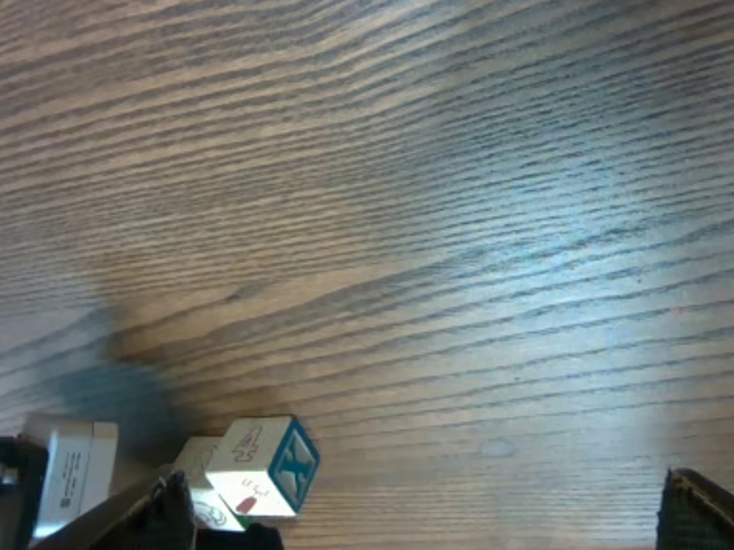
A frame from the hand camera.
* **the block at (x=263, y=466) real width:** 1.8 inches
* **the block at (x=263, y=466) distance from viewpoint:** 9.5 inches
